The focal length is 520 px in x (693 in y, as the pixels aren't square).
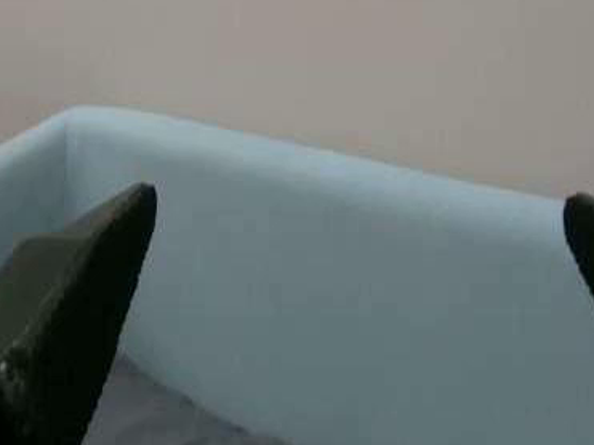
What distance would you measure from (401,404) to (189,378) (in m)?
0.42

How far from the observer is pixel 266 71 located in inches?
39.09

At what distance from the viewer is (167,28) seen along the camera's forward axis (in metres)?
1.09

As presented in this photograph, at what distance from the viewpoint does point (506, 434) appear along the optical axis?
2.337 ft

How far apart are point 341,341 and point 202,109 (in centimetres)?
48.4

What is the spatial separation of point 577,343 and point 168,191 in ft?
2.31

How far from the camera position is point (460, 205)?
708mm

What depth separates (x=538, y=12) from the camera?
0.75 metres

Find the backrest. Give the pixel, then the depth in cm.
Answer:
(367,303), 79.4 cm

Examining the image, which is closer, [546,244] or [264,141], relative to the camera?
[546,244]

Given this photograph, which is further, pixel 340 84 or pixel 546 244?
pixel 340 84

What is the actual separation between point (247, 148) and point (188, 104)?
0.25 m

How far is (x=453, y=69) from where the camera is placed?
82.7 centimetres

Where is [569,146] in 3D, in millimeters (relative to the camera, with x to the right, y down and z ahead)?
(411, -86, 765)

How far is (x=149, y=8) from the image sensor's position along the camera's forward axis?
1098mm

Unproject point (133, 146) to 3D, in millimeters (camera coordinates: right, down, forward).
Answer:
(-323, -113, 1040)

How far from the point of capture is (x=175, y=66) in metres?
1.09
